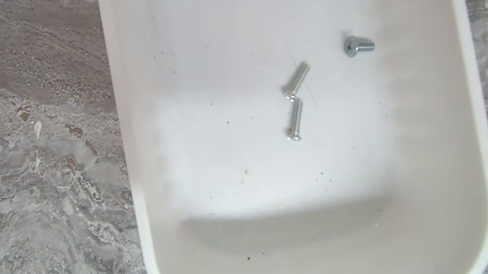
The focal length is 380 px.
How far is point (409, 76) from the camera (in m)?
0.208
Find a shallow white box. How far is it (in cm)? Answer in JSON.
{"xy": [354, 217], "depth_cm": 22.7}
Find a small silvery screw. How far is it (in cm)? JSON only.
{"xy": [297, 103], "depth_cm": 22.9}
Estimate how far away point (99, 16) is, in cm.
23.8
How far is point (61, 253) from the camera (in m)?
0.237
